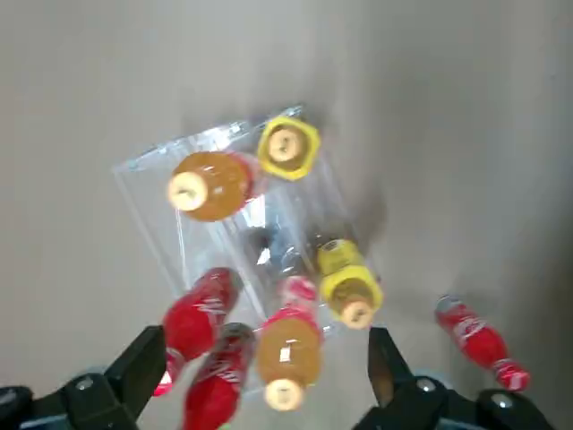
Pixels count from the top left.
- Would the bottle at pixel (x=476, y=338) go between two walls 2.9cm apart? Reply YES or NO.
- NO
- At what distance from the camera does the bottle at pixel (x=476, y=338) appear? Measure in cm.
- 44.5cm
